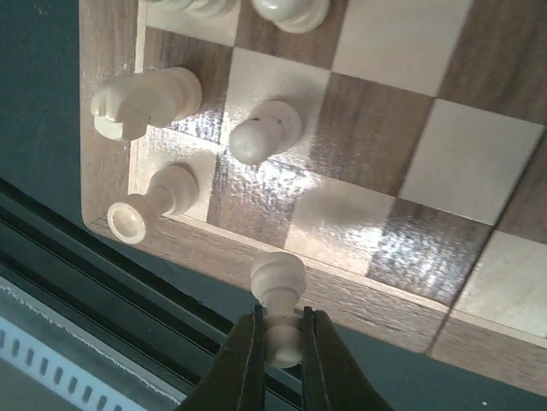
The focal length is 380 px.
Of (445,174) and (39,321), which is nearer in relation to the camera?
(445,174)

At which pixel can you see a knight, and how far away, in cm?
(144, 101), 9.4 cm

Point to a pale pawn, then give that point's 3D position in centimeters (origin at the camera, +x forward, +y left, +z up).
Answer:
[278, 300], at (9.1, -0.1, -2.3)

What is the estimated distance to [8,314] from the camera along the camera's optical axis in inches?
9.02

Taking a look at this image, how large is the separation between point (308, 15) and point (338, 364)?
3.03 inches

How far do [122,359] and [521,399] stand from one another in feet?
0.654

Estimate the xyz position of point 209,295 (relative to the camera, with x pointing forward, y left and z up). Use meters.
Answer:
(0.184, 0.031, -0.043)

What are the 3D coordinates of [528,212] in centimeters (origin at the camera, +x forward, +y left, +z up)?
(10.6, -7.2, -0.2)

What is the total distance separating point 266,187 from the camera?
126 mm

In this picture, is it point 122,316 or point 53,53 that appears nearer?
point 53,53

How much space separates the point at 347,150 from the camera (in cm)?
11.4

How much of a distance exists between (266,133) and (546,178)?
0.077 meters

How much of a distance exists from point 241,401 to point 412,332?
95 mm

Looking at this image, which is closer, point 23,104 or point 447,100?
point 447,100

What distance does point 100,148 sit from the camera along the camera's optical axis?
0.457 feet

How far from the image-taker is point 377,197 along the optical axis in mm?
117

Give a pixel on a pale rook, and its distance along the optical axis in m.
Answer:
(149, 207), 0.111 m

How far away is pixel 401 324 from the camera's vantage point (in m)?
0.132

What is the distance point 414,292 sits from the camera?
0.413 feet

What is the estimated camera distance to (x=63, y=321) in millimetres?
218
